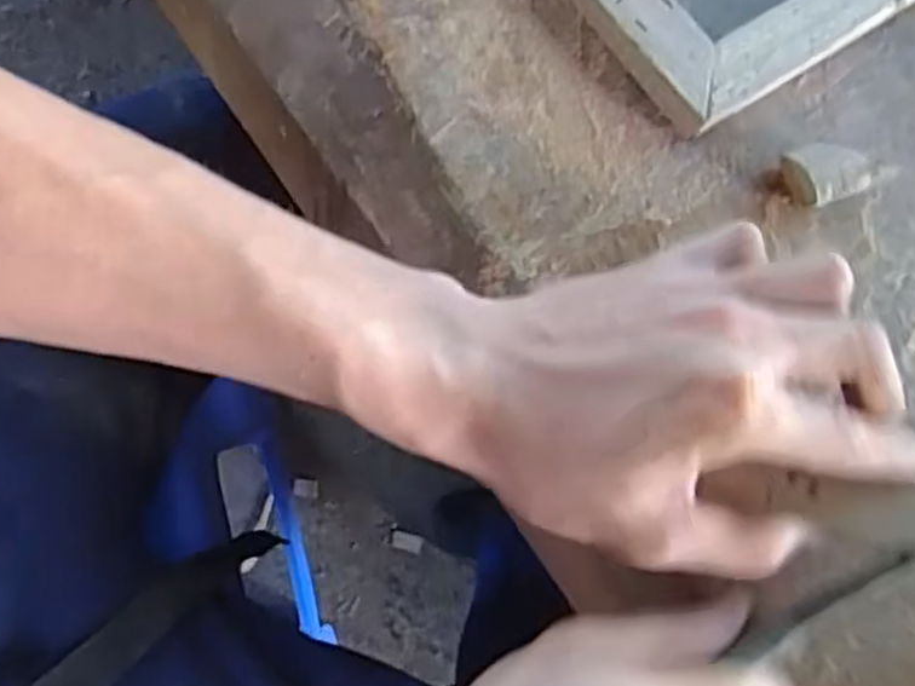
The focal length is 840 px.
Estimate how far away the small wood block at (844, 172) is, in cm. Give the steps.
Opposite edges: (791, 201), (895, 166)
Physical span ≈ 4.1 cm
Span in the image = √((895 − 791)² + (201 − 166)²) = 110 px
Depth = focal length × physical span ÷ span in the image = 840 × 4.1 ÷ 110 = 31.3 cm
